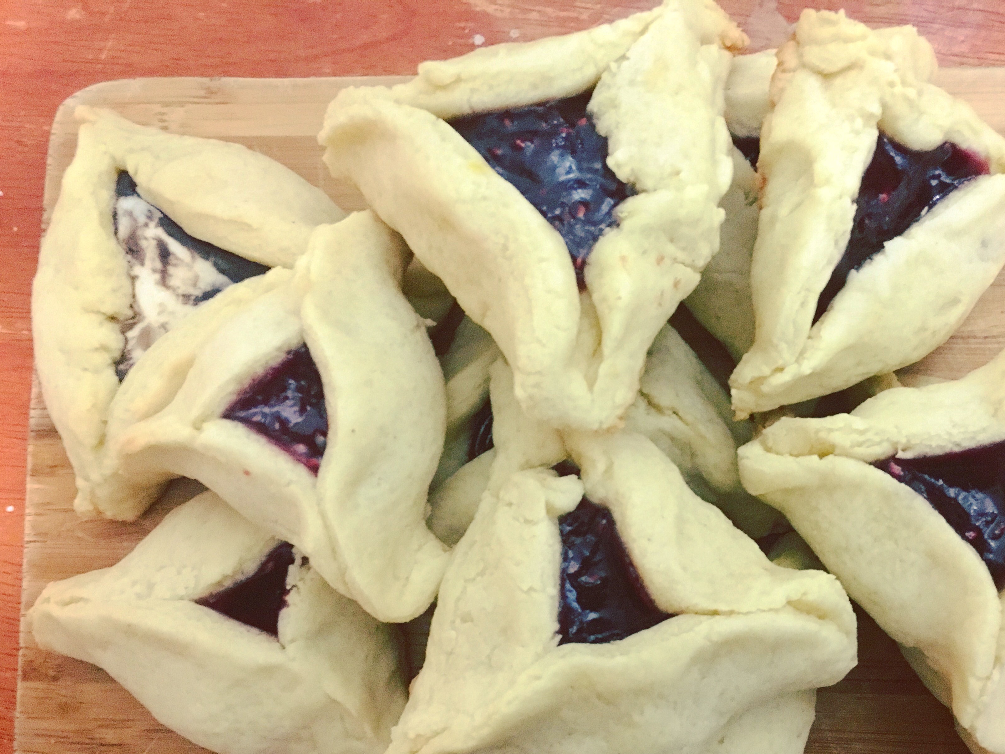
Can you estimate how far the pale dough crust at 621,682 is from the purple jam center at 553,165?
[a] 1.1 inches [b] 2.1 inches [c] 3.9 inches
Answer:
[c]
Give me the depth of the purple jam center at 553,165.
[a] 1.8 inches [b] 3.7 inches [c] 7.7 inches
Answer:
[c]
